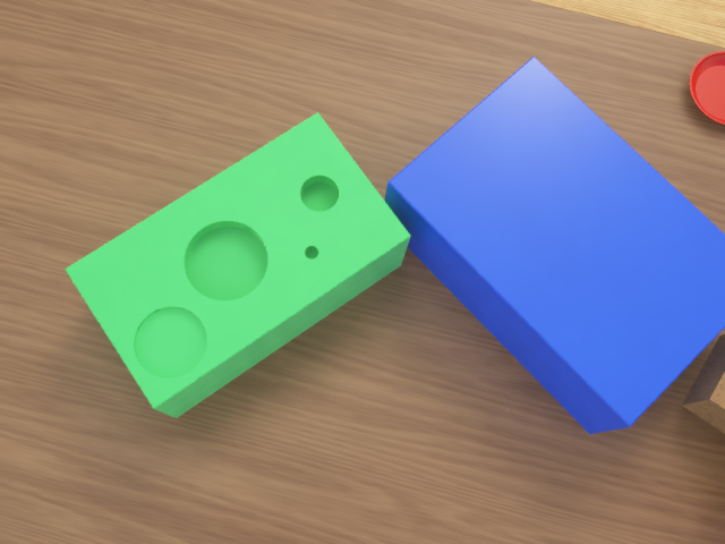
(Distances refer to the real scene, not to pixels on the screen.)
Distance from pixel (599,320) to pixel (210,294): 216 millimetres
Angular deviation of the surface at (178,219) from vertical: 90 deg
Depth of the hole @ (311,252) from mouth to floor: 7 millimetres
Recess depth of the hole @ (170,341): 3 millimetres
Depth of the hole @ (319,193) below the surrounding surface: 11 millimetres
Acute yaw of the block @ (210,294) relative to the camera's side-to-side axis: 35 deg
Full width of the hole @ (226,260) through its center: 46 millimetres
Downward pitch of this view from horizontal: 75 deg
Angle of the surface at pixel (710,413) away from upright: 0 deg
